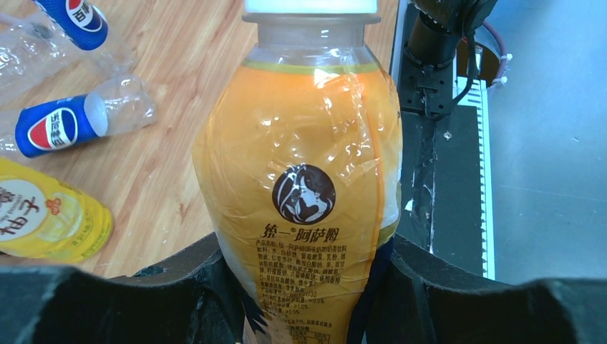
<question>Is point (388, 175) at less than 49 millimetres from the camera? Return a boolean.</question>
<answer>false</answer>
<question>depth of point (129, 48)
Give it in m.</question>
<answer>0.415 metres</answer>
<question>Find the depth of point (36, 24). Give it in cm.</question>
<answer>41.6 centimetres</answer>
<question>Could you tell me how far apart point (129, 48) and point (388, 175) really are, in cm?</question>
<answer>46.7 centimetres</answer>
